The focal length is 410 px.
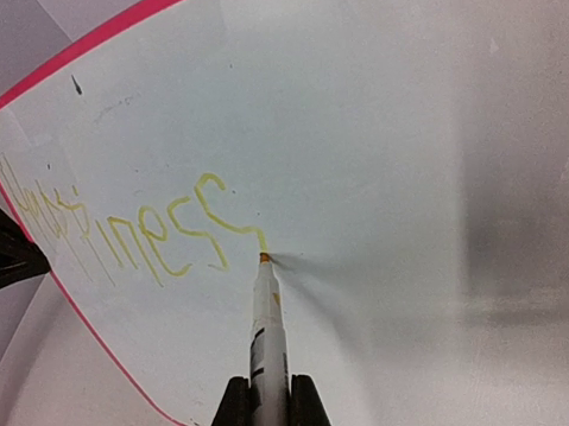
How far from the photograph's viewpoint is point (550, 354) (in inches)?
4.58

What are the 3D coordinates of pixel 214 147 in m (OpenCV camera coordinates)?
(-0.023, -0.021, 0.129)

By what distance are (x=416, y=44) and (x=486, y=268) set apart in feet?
0.221

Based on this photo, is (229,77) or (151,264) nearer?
(229,77)

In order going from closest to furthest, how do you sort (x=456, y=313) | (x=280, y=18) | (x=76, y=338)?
(x=280, y=18) → (x=456, y=313) → (x=76, y=338)

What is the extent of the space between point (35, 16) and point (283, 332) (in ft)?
2.582

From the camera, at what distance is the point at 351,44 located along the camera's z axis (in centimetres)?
9.2

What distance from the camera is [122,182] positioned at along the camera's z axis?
0.162 meters

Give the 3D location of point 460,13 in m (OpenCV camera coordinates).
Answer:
(0.039, -0.043, 0.077)

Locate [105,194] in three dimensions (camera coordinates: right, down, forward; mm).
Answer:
(-81, -8, 173)

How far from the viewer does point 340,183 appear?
11.6 centimetres

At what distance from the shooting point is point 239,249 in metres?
0.152

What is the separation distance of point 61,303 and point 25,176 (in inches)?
17.48

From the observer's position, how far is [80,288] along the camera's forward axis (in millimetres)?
248

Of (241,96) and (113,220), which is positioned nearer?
(241,96)

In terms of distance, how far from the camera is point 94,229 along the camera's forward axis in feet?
0.641

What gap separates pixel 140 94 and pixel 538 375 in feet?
0.576

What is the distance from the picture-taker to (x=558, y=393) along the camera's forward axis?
12.4 cm

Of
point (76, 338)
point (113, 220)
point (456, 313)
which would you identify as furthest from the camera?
point (76, 338)

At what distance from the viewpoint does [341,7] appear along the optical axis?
88mm

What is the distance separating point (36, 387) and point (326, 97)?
59.4 centimetres

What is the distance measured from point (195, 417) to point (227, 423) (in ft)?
0.840

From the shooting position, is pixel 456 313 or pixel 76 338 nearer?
pixel 456 313
